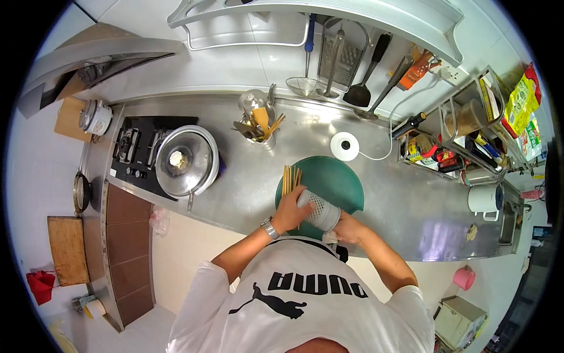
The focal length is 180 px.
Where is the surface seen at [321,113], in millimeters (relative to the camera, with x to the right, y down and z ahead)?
(216, -400, 974)

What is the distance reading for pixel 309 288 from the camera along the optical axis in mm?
282

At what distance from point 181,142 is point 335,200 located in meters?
0.637

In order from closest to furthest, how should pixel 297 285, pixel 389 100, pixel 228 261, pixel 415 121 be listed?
pixel 297 285 → pixel 228 261 → pixel 415 121 → pixel 389 100

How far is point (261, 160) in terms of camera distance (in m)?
0.762

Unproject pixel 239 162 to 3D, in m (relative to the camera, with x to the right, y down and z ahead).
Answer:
(-0.190, -0.090, 0.756)

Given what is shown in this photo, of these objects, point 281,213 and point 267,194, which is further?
point 267,194

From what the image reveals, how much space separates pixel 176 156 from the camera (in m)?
0.541

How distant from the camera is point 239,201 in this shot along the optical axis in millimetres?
729

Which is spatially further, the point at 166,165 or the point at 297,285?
the point at 166,165

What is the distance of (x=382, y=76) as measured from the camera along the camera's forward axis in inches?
17.87

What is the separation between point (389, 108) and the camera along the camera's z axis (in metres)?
0.603

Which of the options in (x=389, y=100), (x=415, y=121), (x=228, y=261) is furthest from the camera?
(x=389, y=100)

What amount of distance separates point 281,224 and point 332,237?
13.4cm

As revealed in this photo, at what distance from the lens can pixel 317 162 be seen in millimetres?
707

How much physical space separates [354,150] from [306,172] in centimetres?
21.8

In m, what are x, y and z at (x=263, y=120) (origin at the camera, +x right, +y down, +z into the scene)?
(-0.070, -0.217, 0.595)

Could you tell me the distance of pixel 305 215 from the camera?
411mm

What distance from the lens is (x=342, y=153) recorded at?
2.290 ft

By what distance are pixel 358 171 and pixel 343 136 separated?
15.9 cm

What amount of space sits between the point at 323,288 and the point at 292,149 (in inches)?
38.27

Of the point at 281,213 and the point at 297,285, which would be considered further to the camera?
the point at 281,213

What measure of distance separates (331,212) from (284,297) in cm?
23.6
